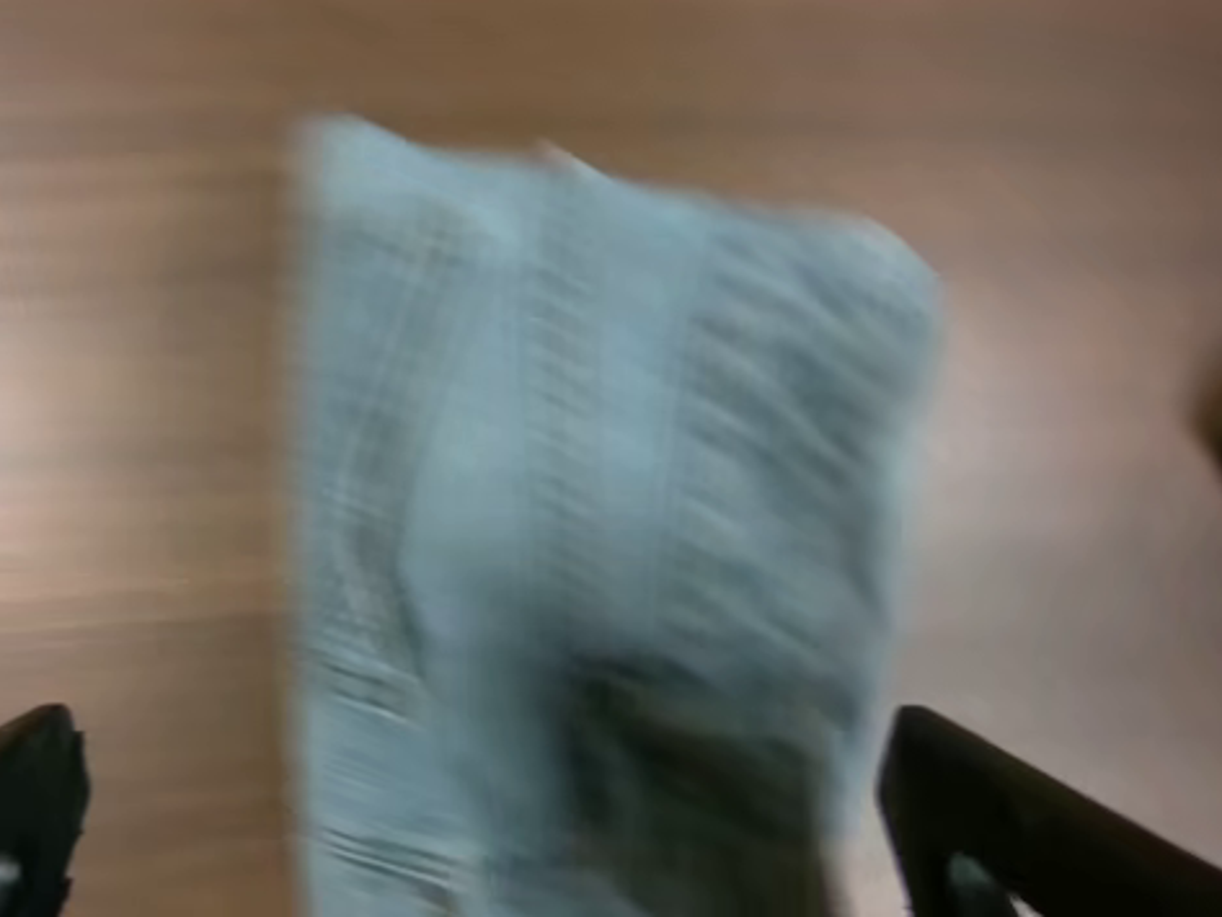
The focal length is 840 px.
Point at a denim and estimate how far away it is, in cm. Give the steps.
Position in the image: (618, 360)
Endpoints: (295, 517), (900, 522)
Apparent span = √((900 − 295)² + (522 − 517)²) = 605 px
True span ≈ 22.3 cm
Depth = focal length × true span ÷ apparent span = 840 × 22.3 ÷ 605 = 31.0 cm
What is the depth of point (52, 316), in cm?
26.6
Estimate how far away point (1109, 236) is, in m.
0.324
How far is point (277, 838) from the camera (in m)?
0.286
